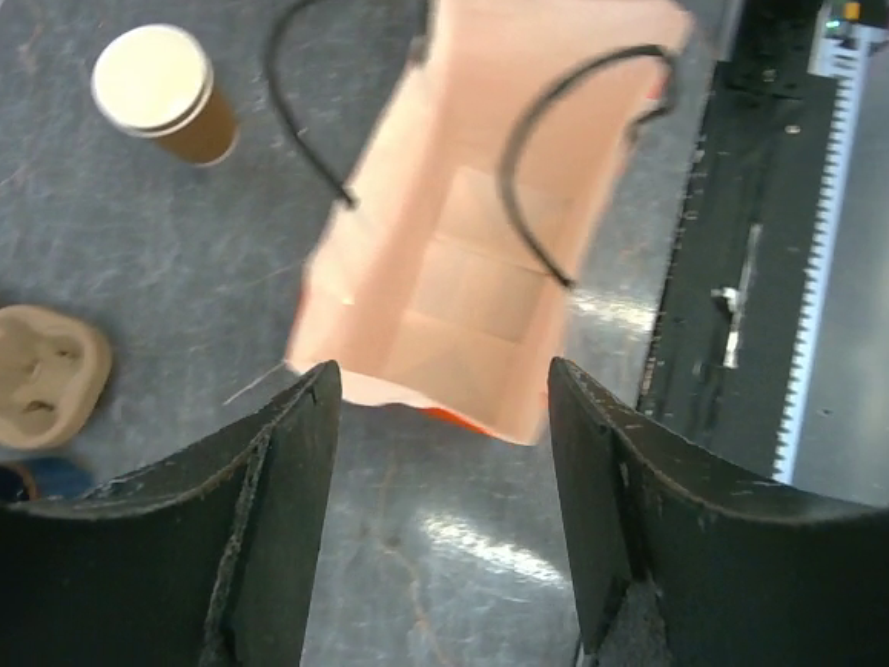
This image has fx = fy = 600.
How wide should I open the fingers to get around the lid at (152,71)? I need it in cm. Just the number. -> 9
